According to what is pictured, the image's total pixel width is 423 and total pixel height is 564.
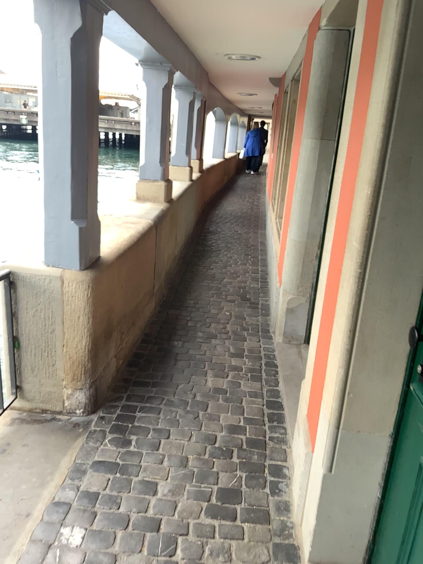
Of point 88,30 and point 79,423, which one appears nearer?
point 88,30

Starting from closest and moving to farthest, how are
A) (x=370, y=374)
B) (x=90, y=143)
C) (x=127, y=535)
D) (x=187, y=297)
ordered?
(x=370, y=374) < (x=127, y=535) < (x=90, y=143) < (x=187, y=297)

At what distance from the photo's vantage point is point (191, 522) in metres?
1.74

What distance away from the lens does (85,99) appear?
195cm

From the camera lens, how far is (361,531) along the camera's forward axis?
1478 mm

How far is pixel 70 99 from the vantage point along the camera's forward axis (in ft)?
6.32

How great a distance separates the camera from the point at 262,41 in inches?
161

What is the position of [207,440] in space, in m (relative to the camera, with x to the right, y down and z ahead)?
(-0.02, 0.77, 2.20)

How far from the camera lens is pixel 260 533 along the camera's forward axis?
1720 mm

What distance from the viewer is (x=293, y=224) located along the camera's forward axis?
3143 millimetres

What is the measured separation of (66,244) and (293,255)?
61.0 inches

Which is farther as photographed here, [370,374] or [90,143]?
[90,143]

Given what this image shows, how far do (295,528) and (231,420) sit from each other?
0.69 m

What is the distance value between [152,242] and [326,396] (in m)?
2.09

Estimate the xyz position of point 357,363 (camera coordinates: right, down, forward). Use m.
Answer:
(0.42, 0.25, 1.34)

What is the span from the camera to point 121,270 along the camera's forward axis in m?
2.62

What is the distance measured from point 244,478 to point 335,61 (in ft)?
7.27

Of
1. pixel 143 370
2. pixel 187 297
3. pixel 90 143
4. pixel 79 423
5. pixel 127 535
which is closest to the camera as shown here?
pixel 127 535

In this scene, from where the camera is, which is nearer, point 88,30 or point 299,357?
point 88,30

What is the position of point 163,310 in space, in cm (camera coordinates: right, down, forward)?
(-38, 28, 374)

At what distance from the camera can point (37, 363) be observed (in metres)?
2.27

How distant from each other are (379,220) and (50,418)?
1.82 meters

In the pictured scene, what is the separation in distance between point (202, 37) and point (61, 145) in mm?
2671
